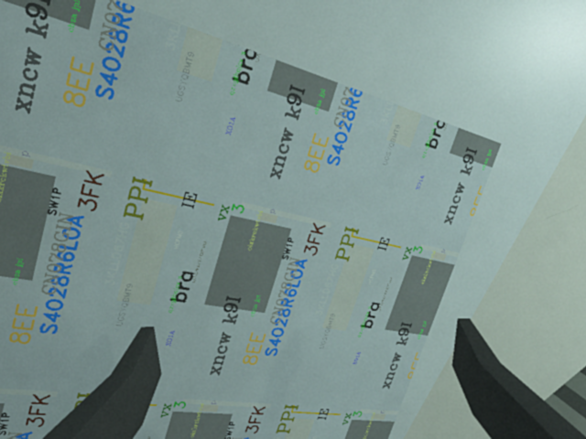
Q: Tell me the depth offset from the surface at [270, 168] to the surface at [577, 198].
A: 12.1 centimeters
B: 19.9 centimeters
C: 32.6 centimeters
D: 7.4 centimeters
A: D
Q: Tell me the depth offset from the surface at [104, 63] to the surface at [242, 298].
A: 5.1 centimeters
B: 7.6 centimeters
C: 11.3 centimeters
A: A
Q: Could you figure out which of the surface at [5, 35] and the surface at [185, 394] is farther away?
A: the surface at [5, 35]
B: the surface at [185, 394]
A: B
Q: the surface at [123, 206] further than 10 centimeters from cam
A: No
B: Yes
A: B
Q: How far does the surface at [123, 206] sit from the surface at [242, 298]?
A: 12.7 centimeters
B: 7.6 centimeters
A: B
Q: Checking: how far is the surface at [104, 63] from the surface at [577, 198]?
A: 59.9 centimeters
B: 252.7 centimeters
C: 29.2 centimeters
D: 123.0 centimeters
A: C
